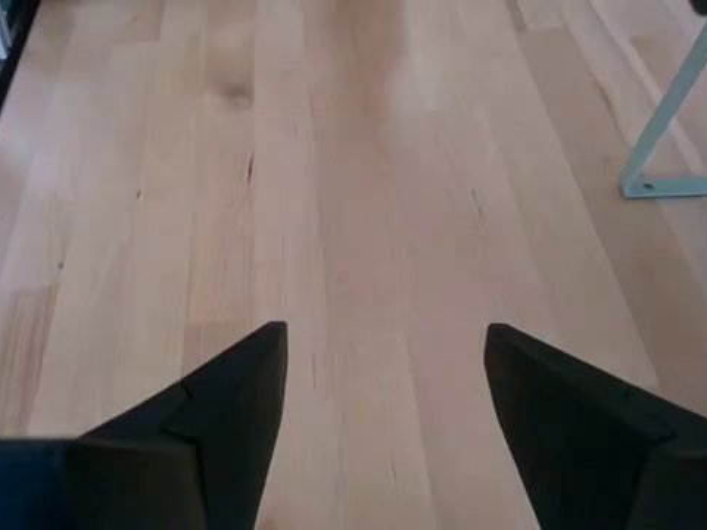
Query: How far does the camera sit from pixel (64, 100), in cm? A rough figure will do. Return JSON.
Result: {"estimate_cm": 42}
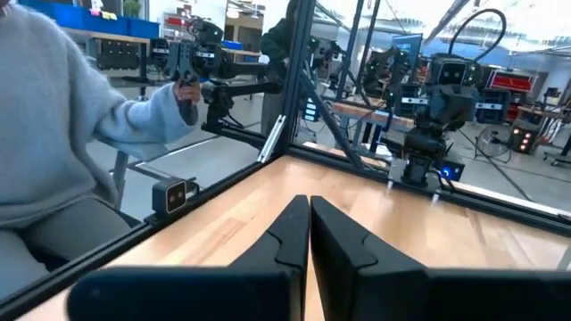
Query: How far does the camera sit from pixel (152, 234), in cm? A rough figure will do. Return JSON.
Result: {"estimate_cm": 42}
